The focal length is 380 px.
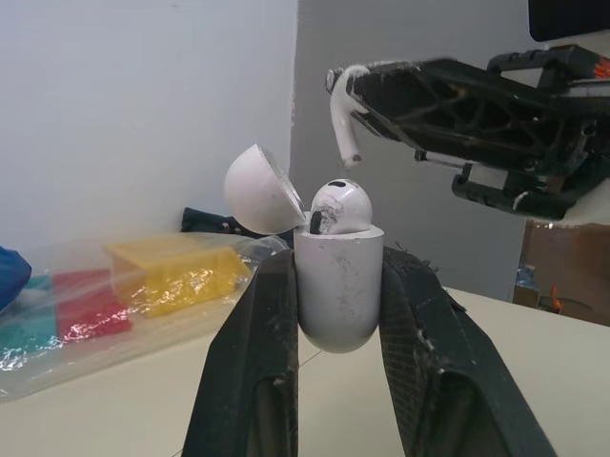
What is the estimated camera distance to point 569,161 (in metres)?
0.111

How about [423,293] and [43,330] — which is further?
[43,330]

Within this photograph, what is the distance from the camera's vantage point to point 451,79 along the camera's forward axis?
0.302 feet

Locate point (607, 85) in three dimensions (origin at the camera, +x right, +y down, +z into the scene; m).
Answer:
(0.087, -0.042, 0.105)

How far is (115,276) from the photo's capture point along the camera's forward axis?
0.438 meters

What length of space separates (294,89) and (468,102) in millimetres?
832

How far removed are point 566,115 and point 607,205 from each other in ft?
0.112

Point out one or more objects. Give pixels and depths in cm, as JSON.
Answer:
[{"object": "white earbud case", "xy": [338, 291], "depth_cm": 8.0}]

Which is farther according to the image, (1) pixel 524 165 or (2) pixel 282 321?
(1) pixel 524 165

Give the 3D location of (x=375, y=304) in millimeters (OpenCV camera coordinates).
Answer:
(16, 17, 84)

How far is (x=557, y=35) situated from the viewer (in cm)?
13.1

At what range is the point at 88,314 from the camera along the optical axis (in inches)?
14.89

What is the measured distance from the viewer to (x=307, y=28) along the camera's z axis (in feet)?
2.734

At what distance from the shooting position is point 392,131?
4.04 inches

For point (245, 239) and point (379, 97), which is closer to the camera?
point (379, 97)

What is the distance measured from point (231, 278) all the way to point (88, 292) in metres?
0.168

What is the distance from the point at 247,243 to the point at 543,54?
0.432 metres

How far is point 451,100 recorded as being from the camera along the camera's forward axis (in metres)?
0.095
